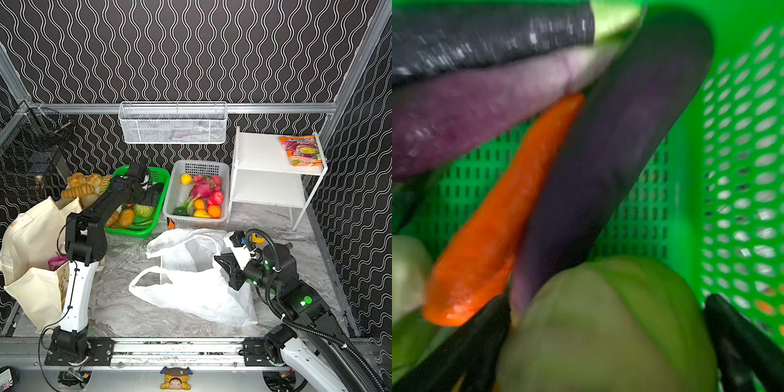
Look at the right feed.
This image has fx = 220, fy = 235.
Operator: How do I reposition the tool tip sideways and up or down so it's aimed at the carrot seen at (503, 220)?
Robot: 5.4 cm to the left, then 1.9 cm up
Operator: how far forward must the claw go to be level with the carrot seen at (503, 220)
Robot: About 3.4 cm
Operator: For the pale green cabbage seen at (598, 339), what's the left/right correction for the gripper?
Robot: 0.2 cm to the left
